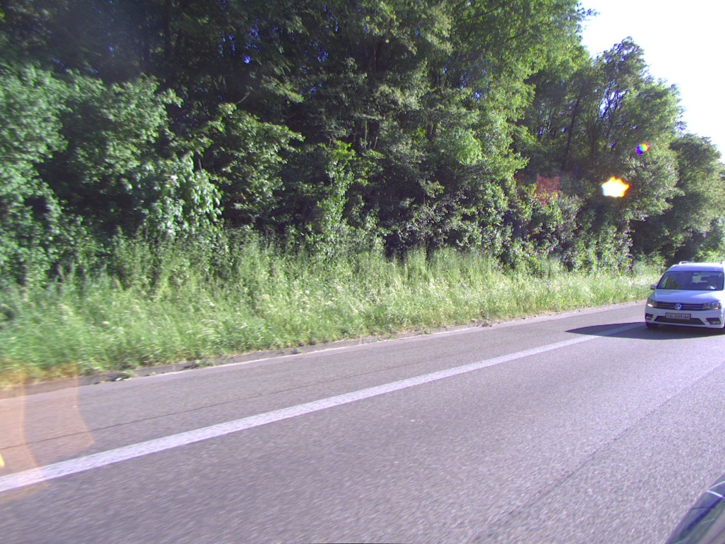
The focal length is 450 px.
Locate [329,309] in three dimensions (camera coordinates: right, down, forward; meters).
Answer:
(-0.78, 0.86, 10.61)

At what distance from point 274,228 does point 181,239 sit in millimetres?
5752

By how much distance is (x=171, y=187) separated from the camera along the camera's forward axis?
10.4 m

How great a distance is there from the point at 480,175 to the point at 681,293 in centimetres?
961

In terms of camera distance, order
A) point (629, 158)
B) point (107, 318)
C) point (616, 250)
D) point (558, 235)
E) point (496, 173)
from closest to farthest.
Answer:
1. point (107, 318)
2. point (496, 173)
3. point (558, 235)
4. point (629, 158)
5. point (616, 250)

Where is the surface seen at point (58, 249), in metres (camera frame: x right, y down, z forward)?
(-6.50, -0.46, 9.54)

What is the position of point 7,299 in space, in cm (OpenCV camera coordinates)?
(-600, 44, 756)

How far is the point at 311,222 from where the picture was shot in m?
13.8

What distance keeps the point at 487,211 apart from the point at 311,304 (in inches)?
469

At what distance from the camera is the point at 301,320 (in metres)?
9.42

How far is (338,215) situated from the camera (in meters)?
14.8

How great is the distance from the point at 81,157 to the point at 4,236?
2279 mm

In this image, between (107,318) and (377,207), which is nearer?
(107,318)

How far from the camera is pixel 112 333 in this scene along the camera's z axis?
7.01 m

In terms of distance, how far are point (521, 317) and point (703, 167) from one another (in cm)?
4072

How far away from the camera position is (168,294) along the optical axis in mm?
9806

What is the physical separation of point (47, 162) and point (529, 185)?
20242 mm

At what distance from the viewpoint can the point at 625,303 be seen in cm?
2035

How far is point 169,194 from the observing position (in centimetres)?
1072

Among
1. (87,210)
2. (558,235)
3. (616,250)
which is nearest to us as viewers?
(87,210)

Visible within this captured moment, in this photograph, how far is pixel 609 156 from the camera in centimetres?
3025

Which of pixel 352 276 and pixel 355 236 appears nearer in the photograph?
pixel 352 276
